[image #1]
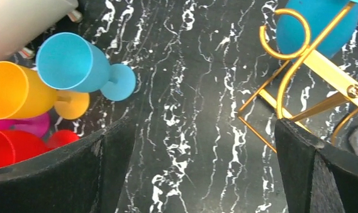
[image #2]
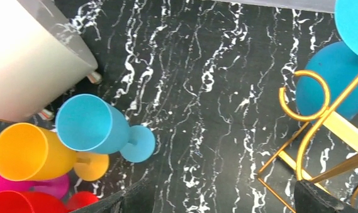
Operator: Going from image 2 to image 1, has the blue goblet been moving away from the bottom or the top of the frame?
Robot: the bottom
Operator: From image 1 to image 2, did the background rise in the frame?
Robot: no
